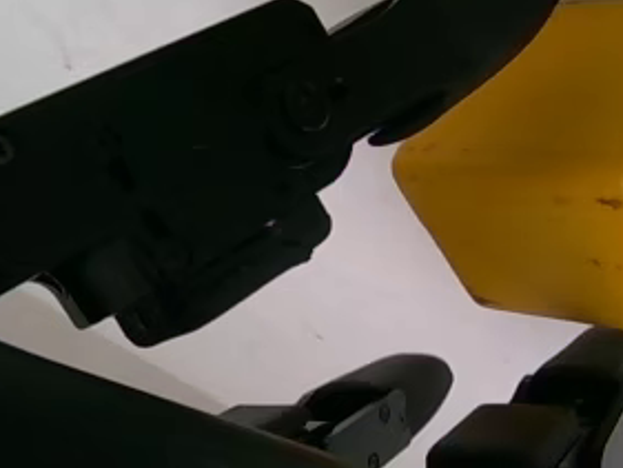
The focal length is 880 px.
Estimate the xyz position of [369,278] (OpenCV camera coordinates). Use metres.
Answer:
(0.022, 0.017, 0.327)

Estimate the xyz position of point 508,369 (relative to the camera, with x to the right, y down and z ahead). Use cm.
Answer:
(7.6, 5.2, 32.6)

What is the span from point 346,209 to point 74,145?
0.210 metres

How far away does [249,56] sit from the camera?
0.302ft

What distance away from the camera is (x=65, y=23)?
0.289 metres

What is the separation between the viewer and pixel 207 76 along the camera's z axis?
90 millimetres

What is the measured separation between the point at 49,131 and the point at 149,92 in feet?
0.034

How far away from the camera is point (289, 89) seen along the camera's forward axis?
0.092 metres

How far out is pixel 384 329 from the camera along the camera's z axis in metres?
0.360

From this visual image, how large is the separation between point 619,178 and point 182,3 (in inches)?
5.85

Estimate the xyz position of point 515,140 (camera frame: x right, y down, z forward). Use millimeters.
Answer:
(34, -16, 145)

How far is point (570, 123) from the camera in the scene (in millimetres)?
141

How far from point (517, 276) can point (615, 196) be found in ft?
0.105

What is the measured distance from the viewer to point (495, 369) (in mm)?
332

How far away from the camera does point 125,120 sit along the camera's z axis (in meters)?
0.085

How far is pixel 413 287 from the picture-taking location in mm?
313

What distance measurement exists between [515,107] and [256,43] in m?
0.071
